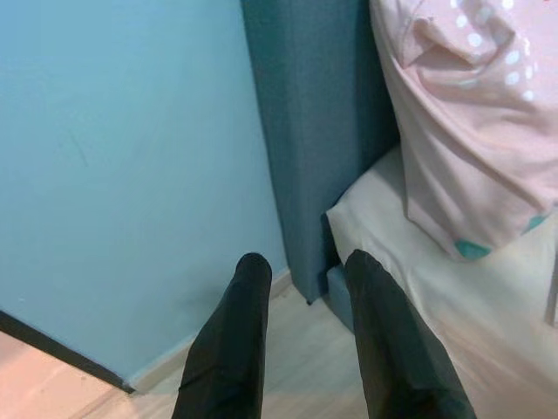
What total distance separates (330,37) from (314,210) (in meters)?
0.282

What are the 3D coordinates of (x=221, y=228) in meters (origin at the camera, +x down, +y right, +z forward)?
(0.037, -0.111, 0.636)

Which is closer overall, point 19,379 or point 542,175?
point 542,175

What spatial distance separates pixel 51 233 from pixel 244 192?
287 mm

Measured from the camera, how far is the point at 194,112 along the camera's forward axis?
456mm

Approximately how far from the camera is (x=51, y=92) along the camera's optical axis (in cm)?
34.8

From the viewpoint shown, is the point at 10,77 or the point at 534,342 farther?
the point at 534,342

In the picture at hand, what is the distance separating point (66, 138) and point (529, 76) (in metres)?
0.475

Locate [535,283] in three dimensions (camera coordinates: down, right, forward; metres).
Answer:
(0.088, 0.295, 0.415)

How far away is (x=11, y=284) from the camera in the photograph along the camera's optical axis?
1.504 ft

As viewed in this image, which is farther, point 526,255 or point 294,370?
point 294,370

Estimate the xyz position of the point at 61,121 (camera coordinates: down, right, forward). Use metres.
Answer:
(-0.090, -0.232, 0.370)

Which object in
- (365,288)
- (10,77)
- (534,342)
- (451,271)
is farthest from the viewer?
(451,271)

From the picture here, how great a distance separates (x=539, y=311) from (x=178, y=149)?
0.476 m

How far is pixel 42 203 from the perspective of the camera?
16.32 inches

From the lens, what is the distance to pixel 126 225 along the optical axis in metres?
0.506

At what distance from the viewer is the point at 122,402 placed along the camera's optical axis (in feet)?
2.645

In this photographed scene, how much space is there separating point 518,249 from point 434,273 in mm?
106

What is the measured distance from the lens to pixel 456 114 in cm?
38.0

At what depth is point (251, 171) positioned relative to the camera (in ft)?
1.937

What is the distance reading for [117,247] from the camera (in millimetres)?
521

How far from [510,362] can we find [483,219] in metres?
0.160

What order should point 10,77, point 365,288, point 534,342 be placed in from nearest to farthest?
point 365,288
point 10,77
point 534,342
